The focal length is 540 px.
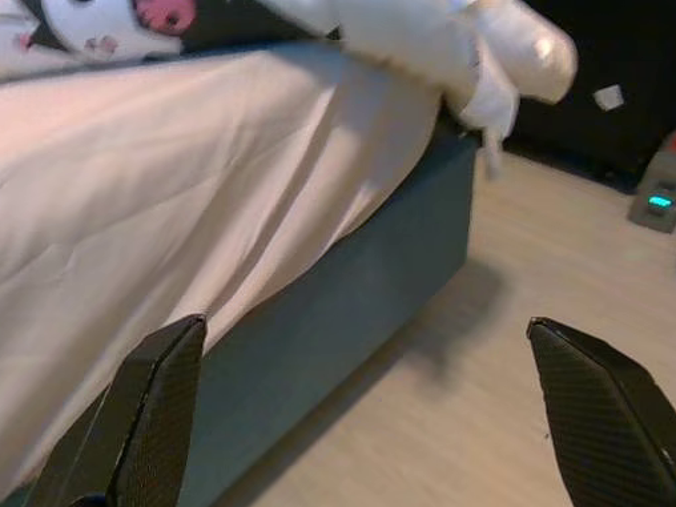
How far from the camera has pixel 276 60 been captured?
1.274 ft

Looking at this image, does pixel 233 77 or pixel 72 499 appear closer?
pixel 72 499

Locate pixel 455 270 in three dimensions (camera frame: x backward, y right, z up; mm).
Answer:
(-765, 164, -25)

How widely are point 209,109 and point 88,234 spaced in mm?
112

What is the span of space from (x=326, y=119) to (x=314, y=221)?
0.081 meters

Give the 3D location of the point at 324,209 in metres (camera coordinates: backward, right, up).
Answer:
(-0.443, -0.012, 0.036)

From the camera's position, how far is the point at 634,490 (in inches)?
2.96

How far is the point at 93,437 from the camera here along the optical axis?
70mm

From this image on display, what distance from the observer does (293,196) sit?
414 mm

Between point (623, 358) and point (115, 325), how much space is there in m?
0.307

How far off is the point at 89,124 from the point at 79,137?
0.012 meters

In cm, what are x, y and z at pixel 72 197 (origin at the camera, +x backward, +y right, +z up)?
(-29.6, -14.8, 3.1)

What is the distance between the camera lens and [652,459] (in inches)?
2.83

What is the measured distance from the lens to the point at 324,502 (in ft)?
2.077

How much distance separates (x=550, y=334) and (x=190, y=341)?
67 millimetres

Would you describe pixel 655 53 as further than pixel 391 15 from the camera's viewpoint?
Yes

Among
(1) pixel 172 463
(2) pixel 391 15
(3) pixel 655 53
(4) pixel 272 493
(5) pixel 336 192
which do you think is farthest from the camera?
(3) pixel 655 53

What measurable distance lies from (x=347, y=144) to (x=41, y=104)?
0.728 ft

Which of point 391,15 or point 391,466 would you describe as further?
point 391,466

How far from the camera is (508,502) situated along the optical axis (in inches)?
24.43

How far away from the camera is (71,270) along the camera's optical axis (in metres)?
0.302

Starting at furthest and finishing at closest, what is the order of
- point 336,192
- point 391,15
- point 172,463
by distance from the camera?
point 336,192, point 391,15, point 172,463

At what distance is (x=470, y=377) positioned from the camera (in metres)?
0.770
